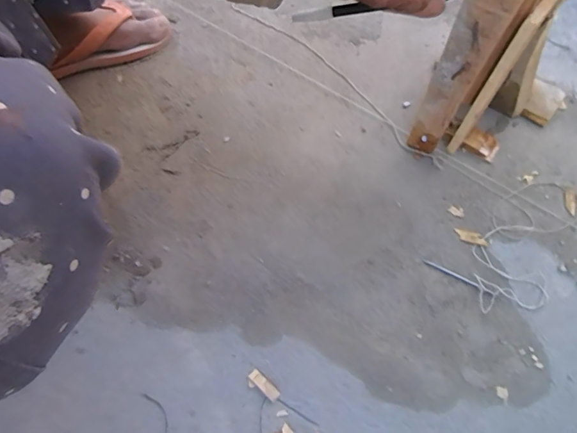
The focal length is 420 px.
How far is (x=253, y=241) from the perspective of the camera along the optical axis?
44.6cm

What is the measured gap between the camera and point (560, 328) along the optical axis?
0.415m

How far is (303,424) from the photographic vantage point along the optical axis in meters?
0.371

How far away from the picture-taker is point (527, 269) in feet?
1.450

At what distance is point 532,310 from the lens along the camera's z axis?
1.385ft

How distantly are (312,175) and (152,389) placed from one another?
277mm

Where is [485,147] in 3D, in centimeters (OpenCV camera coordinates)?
(23.6, -8.2, 50.0)

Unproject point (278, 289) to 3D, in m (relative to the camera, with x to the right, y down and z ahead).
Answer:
(-0.010, 0.074, 0.425)

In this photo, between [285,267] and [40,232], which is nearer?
[40,232]

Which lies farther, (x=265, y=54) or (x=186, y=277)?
(x=265, y=54)

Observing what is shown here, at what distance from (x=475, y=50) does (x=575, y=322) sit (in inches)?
11.26

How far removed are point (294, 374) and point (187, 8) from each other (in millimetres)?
530

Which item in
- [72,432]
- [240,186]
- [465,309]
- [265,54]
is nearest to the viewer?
[72,432]

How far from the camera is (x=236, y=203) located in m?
0.467

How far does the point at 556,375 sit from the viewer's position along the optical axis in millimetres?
396

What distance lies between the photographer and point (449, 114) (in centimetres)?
43.5

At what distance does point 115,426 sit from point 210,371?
9.2cm

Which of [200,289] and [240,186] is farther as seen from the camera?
[240,186]

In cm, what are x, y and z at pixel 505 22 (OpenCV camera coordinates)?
(17.3, -15.5, 33.3)

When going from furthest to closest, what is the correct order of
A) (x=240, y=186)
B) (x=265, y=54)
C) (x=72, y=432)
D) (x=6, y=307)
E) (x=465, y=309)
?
(x=265, y=54) > (x=240, y=186) > (x=465, y=309) > (x=72, y=432) > (x=6, y=307)

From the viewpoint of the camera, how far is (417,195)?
47.8cm

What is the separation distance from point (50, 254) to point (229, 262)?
1.041 feet

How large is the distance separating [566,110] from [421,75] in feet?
0.624
